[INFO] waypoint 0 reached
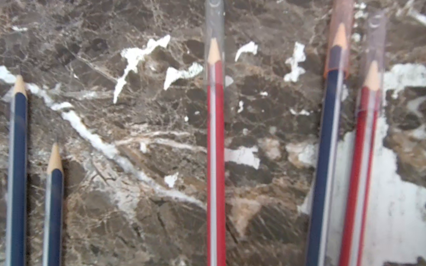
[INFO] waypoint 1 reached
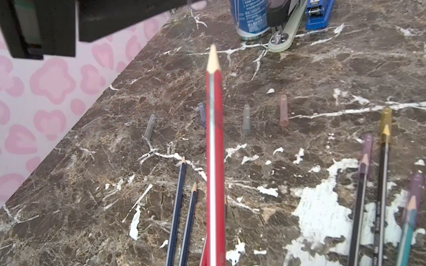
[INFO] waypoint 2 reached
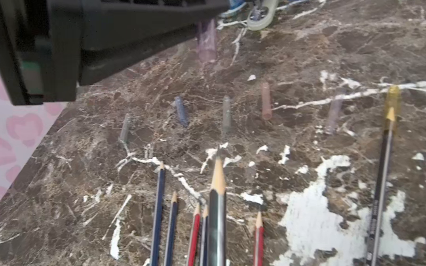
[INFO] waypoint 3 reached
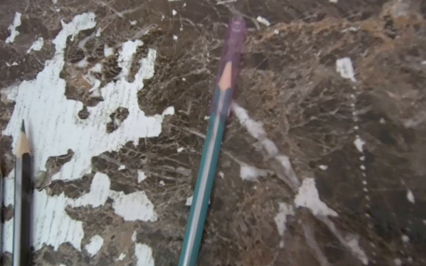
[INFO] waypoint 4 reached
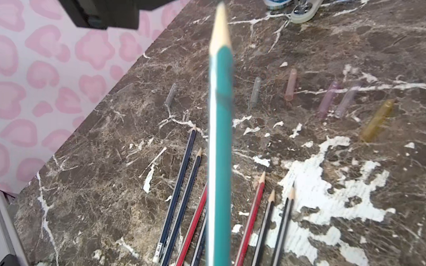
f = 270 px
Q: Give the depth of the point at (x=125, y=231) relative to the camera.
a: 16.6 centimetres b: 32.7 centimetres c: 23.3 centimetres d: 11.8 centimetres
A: b
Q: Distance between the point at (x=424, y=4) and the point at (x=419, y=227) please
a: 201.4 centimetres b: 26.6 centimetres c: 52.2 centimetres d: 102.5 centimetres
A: b
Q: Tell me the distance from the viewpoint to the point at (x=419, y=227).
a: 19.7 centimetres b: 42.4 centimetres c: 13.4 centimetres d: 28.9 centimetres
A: a
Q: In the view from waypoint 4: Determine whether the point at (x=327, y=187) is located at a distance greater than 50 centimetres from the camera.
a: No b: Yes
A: a
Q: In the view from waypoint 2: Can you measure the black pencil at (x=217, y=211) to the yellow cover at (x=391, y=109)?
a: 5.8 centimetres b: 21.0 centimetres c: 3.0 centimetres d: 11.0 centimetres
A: b
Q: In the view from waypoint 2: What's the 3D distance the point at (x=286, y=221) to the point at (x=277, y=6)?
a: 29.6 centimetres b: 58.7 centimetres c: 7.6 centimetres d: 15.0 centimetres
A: a
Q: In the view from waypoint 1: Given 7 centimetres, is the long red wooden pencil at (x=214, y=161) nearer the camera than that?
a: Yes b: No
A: b
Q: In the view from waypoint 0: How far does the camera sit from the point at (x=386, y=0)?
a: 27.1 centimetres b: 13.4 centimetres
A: b
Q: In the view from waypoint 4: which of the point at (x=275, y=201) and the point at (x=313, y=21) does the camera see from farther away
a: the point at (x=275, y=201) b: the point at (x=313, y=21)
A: b
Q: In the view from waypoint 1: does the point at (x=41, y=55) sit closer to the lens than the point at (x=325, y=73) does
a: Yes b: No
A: a
